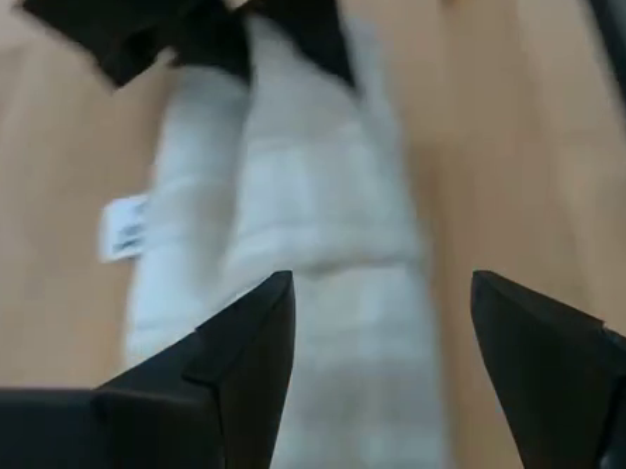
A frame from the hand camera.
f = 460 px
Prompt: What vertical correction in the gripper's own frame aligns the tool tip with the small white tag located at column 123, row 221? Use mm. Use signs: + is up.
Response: -28

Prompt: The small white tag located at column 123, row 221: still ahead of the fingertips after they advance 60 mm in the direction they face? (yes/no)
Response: Yes

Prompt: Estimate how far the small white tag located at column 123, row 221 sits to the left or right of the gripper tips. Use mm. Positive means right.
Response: -128

